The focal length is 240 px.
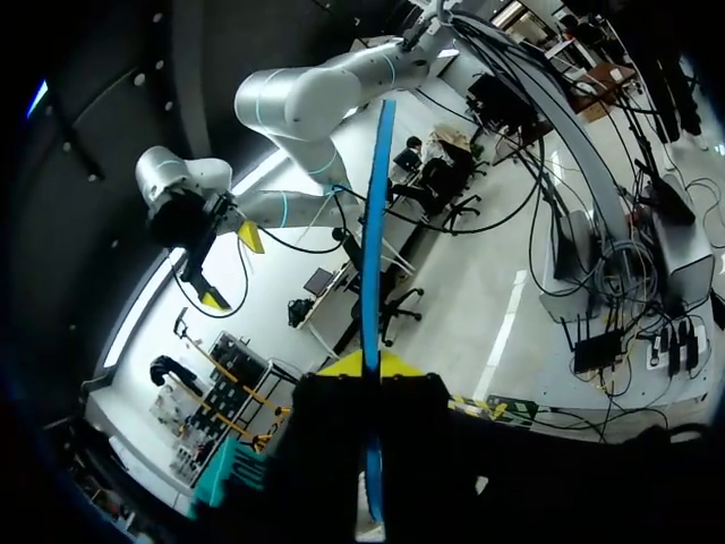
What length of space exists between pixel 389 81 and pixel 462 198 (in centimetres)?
317.5

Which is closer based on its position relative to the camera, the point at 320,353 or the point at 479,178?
the point at 320,353

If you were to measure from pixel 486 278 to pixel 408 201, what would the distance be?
103.83 inches

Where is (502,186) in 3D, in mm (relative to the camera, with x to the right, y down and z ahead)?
(1648, -981, 2471)

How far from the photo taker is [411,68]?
41.0cm

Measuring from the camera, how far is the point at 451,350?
57.17 inches

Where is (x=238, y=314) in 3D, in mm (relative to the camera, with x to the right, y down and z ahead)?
(-1706, 632, 2791)

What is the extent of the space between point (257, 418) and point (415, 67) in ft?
11.936

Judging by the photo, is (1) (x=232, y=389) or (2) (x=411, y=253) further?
(2) (x=411, y=253)

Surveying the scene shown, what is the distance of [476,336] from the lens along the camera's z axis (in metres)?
1.350

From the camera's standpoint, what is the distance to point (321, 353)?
309.3 cm

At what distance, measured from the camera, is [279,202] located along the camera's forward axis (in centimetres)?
57.6

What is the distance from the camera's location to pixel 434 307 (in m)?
2.055

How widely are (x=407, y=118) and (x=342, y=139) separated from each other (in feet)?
5.420

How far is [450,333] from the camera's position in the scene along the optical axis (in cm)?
160.1

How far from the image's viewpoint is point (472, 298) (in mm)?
1664
